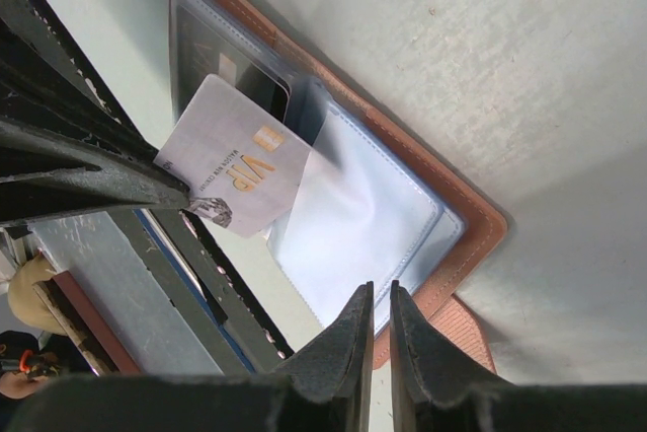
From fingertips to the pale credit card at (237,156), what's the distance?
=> 0.077 m, roughly.
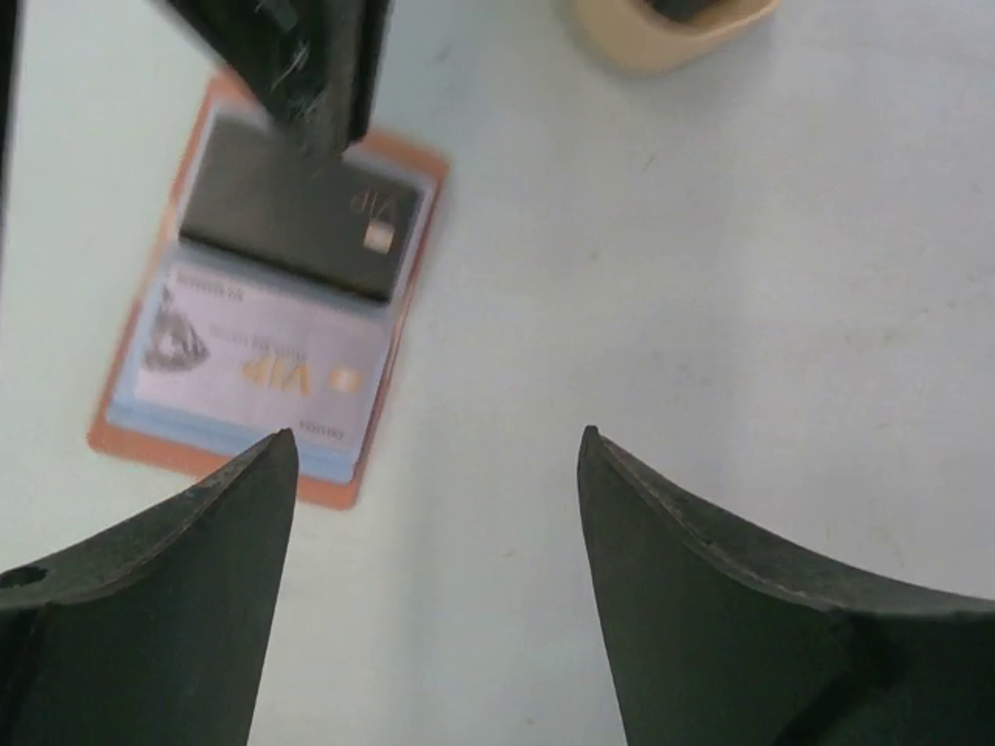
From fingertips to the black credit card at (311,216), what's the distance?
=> 0.153 m, roughly.
